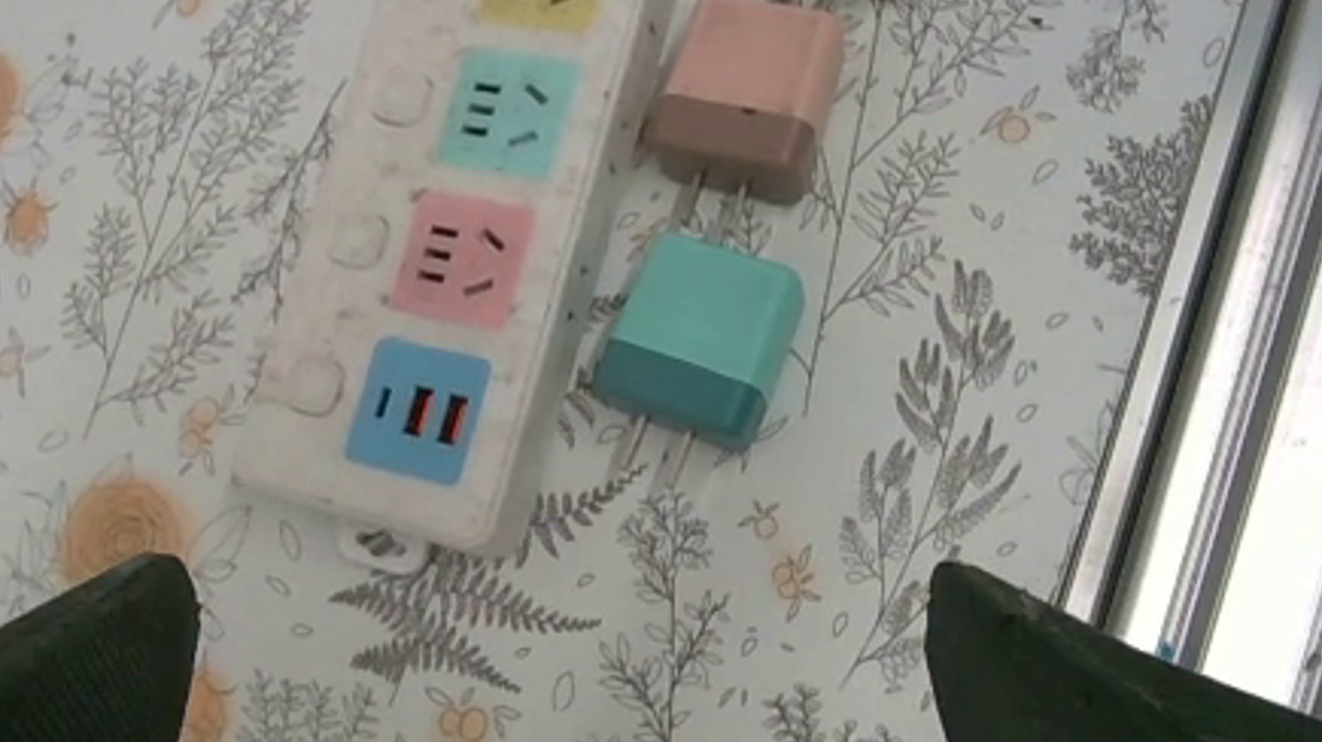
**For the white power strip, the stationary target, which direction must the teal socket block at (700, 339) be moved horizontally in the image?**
Left.

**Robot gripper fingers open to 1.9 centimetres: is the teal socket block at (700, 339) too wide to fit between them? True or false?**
True.

